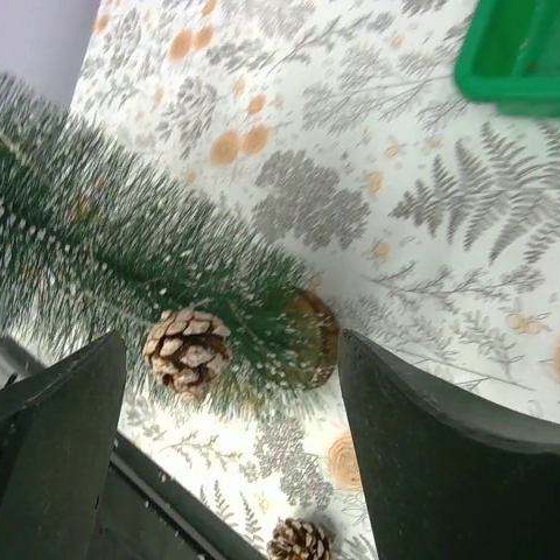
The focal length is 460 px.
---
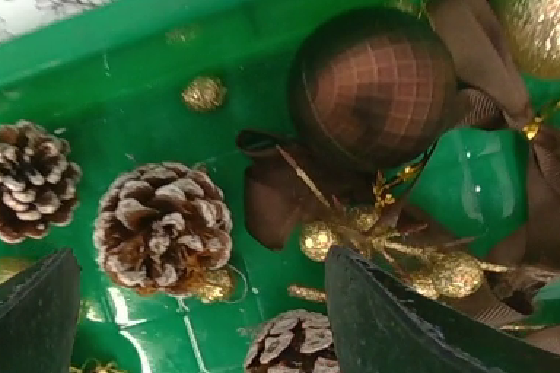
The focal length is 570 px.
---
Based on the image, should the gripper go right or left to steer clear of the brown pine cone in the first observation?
right

